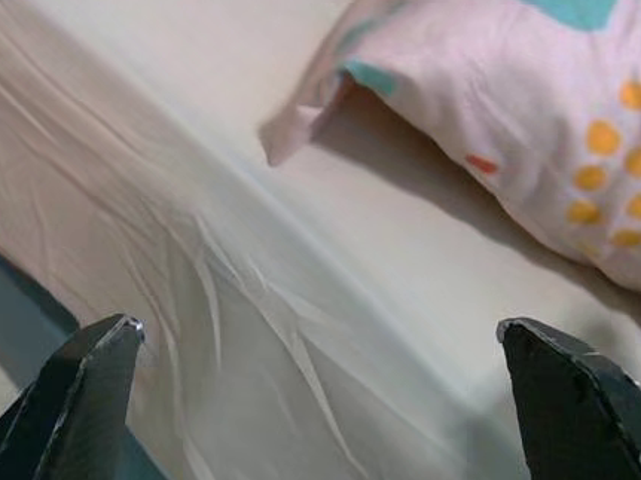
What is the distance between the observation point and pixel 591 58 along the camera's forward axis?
304 mm

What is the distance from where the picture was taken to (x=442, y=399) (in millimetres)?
285

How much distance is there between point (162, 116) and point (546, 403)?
30.4 cm

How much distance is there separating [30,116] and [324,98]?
0.21 m

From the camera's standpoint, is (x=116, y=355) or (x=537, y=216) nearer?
(x=116, y=355)

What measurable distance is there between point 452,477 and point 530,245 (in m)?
0.14

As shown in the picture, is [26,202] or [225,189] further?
[26,202]

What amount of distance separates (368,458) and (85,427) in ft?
0.82

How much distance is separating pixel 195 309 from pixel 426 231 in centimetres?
14.3

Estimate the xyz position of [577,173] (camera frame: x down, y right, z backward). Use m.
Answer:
(-0.031, 0.121, -0.295)

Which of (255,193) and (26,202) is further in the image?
(26,202)

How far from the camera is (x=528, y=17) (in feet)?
1.03

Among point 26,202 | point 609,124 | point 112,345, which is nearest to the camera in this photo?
point 112,345

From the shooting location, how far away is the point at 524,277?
0.34m

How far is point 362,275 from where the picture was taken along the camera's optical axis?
30.7cm

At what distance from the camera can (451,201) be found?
35.3 centimetres

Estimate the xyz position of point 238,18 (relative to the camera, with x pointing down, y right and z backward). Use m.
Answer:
(-0.162, -0.061, -0.447)

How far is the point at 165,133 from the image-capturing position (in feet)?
1.15

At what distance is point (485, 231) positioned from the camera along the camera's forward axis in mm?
350

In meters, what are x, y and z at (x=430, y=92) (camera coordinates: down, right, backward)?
(-0.071, 0.053, -0.299)

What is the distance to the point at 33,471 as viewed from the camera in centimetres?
6.7

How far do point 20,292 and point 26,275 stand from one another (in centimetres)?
4.0

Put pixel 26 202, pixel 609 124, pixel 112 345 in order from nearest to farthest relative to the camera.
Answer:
pixel 112 345 → pixel 609 124 → pixel 26 202
